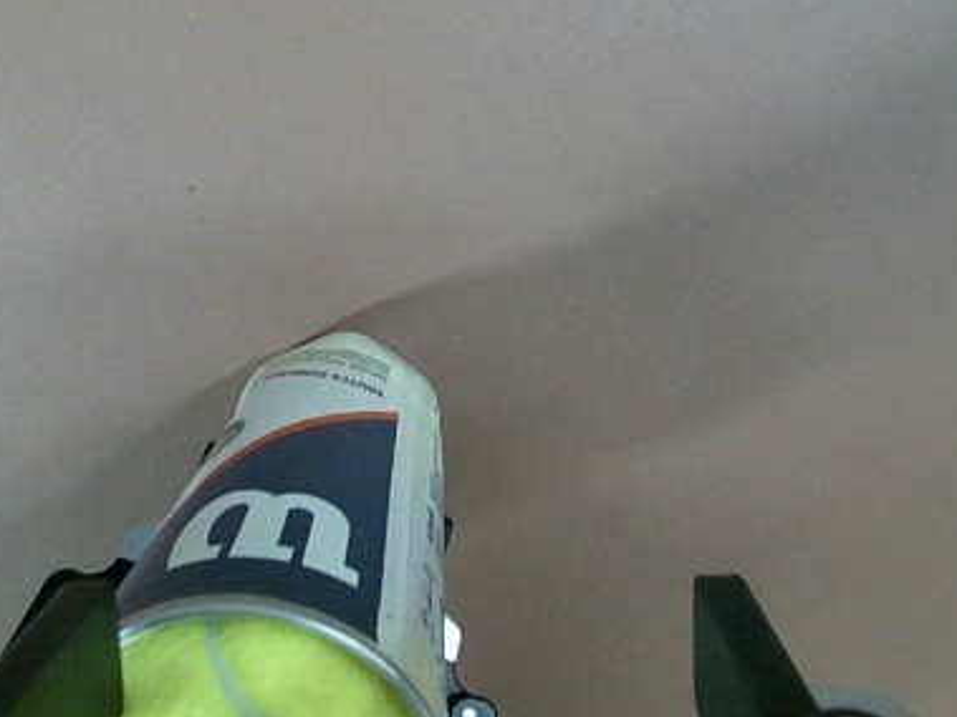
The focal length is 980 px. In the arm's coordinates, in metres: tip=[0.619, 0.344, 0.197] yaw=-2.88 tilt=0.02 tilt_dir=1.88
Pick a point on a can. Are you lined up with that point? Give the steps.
Can: pixel (306, 523)
Where the gripper would land: (437, 329)
Gap right in the image ≈ -0.021 m
Gap up in the image ≈ 0.003 m
Image right, in the arm's axes = (cos(yaw), sin(yaw)) = (cos(-2.88), sin(-2.88)) = (-0.966, -0.259)
Image up, in the arm's axes = (-sin(yaw), cos(yaw)) = (0.259, -0.966)
Move = gap right × image right + gap up × image up = -0.021 × (-0.966, -0.259) + 0.003 × (0.259, -0.966) = (0.021, 0.003) m
Target = tip + move = (0.619, 0.344) + (0.021, 0.003) = (0.640, 0.347) m
Length of the move = √(0.021² + 0.003²) = 0.021 m
Lined up (within 0.02 m)? 0.021 ≥ 0.02, so no
